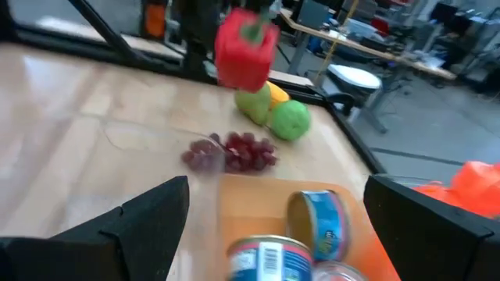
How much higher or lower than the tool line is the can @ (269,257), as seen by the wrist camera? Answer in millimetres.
down: 107 mm
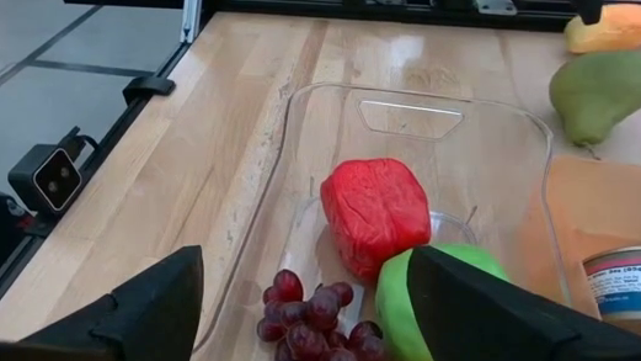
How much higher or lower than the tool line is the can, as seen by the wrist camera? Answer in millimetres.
down: 60 mm
